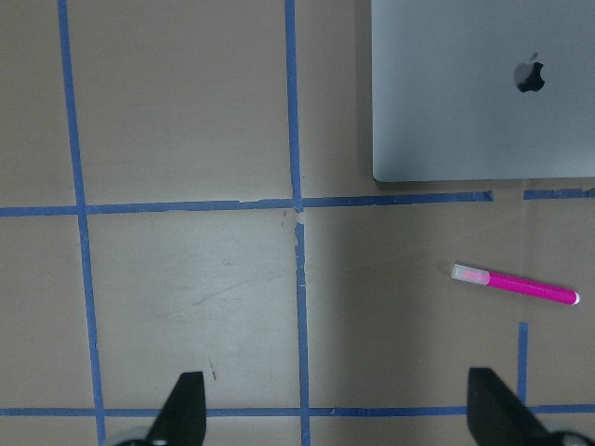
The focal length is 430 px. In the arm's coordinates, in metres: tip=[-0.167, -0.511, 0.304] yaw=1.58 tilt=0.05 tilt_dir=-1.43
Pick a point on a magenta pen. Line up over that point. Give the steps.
Magenta pen: at (513, 283)
Spot straight below the gripper: (326, 244)
Gap right in the picture ≈ 0.197 m
Gap up in the picture ≈ -0.041 m
Picture right, in the arm's axes = (cos(yaw), sin(yaw)) = (cos(1.58), sin(1.58)) = (-0.009, 1.000)
Picture up, in the arm's axes = (-sin(yaw), cos(yaw)) = (-1.000, -0.009)
Move = gap right · picture right + gap up · picture up = 0.197 · (-0.009, 1.000) + (-0.041) · (-1.000, -0.009) = (0.039, 0.197) m
New position = tip + move = (-0.167, -0.511) + (0.039, 0.197) = (-0.128, -0.314) m
Length of the move = √(0.039² + 0.197²) = 0.201 m
Lined up to begin with (within 0.02 m)? 0.201 ≥ 0.02, so no
